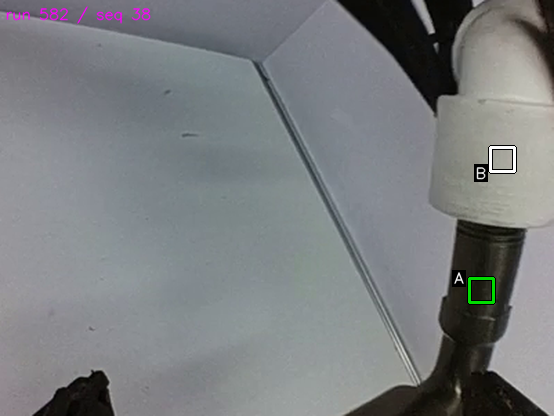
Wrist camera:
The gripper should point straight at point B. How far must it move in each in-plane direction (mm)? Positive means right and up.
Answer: [46, 45]
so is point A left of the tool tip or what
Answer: No
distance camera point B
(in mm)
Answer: 99
